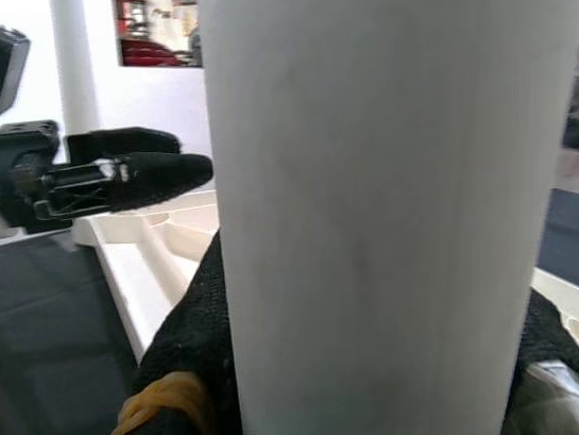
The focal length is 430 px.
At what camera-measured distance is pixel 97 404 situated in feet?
0.81

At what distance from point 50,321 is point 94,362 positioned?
0.202 feet

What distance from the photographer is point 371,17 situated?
44 millimetres

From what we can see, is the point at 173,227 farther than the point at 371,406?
Yes

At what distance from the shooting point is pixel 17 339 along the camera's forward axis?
295 millimetres

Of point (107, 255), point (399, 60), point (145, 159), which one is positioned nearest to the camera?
point (399, 60)

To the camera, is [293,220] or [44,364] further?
[44,364]

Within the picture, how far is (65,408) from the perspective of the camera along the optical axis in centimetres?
24.1

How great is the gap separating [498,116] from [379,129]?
1.3 cm

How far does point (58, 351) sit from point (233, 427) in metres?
0.27

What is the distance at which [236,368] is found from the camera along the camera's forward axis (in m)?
0.06

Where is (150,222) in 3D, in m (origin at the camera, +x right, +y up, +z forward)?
(-0.142, -0.005, 0.447)

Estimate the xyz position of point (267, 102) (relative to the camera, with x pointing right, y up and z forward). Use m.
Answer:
(-0.003, 0.014, 0.051)

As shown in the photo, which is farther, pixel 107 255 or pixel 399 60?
pixel 107 255

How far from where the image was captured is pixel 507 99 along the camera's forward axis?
0.153ft

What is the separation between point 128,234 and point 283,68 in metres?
0.42

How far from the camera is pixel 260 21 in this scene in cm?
4.9

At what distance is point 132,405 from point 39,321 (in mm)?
302

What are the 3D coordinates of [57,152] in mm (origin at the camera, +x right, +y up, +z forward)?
(-135, 38, 256)

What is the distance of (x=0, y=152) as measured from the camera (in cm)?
23.5

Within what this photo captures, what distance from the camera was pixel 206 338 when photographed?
6.4cm

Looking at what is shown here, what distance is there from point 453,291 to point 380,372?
0.01 meters

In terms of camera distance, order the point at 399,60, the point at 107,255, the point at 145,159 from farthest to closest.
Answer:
1. the point at 107,255
2. the point at 145,159
3. the point at 399,60
